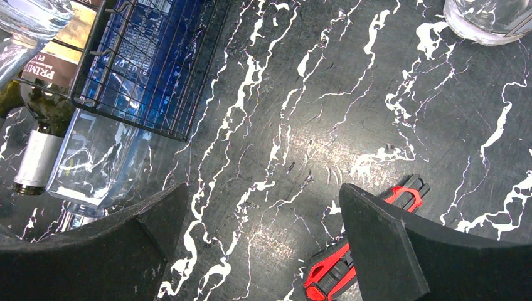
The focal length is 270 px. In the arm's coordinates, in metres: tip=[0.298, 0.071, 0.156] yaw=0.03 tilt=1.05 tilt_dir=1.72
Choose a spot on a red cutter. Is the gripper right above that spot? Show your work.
Red cutter: at (329, 277)
Going straight down, the gripper lands at: (291, 192)
Error right in the picture ~ 0.036 m
Error up in the picture ~ -0.080 m
Picture right, in the arm's axes = (cos(yaw), sin(yaw)) = (cos(0.03), sin(0.03)) = (1.000, 0.030)
Picture up, in the arm's axes = (-sin(yaw), cos(yaw)) = (-0.030, 1.000)
Move = error right * picture right + error up * picture up = 0.036 * (1.000, 0.030) + (-0.080) * (-0.030, 1.000) = (0.038, -0.079) m
New position = tip + move = (0.298, 0.071) + (0.038, -0.079) = (0.336, -0.008) m
Distance to move = sqrt(0.038**2 + (-0.079)**2) = 0.088 m
Lined up (within 0.02 m)? 0.088 >= 0.02, so no
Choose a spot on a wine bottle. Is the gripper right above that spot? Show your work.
Wine bottle: at (49, 70)
Going straight down, the gripper lands at: (291, 192)
Error right in the picture ~ -0.231 m
Error up in the picture ~ 0.123 m
Picture right, in the arm's axes = (cos(yaw), sin(yaw)) = (cos(0.03), sin(0.03)) = (1.000, 0.030)
Picture up, in the arm's axes = (-sin(yaw), cos(yaw)) = (-0.030, 1.000)
Move = error right * picture right + error up * picture up = -0.231 * (1.000, 0.030) + 0.123 * (-0.030, 1.000) = (-0.235, 0.116) m
New position = tip + move = (0.298, 0.071) + (-0.235, 0.116) = (0.063, 0.187) m
Distance to move = sqrt((-0.235)**2 + 0.116**2) = 0.262 m
Lined up (within 0.02 m)? 0.262 >= 0.02, so no
